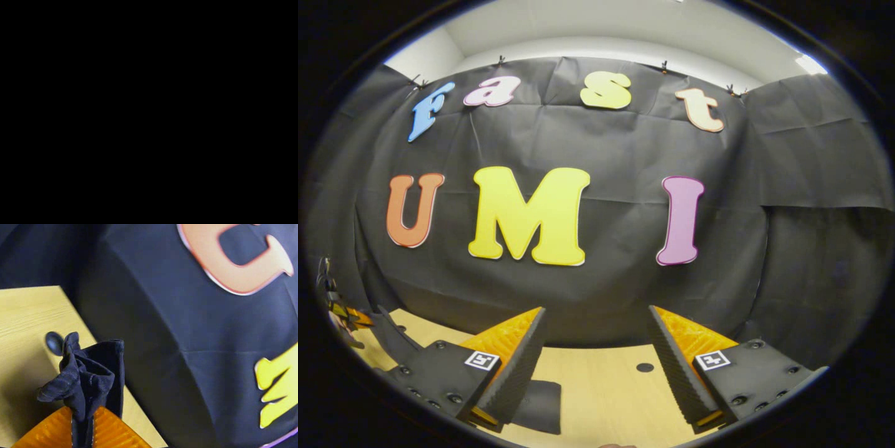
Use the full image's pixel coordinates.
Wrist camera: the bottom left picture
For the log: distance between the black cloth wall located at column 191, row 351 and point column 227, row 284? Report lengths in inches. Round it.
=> 8
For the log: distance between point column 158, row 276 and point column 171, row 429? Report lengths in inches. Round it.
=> 20
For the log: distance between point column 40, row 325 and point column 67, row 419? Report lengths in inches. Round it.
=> 10
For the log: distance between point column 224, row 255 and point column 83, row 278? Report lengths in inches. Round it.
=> 14
